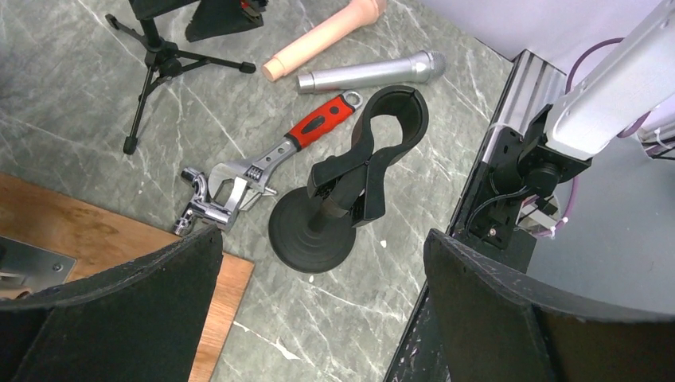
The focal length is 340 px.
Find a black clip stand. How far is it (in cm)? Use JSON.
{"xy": [343, 210], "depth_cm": 21.7}
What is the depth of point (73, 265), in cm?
35.0
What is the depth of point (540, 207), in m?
0.52
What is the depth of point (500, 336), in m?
0.08
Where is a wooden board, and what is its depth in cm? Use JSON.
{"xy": [52, 222], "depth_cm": 35.9}
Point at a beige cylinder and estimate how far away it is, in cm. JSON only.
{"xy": [333, 25], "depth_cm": 50.8}
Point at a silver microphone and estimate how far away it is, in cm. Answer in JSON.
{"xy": [418, 68], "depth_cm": 51.5}
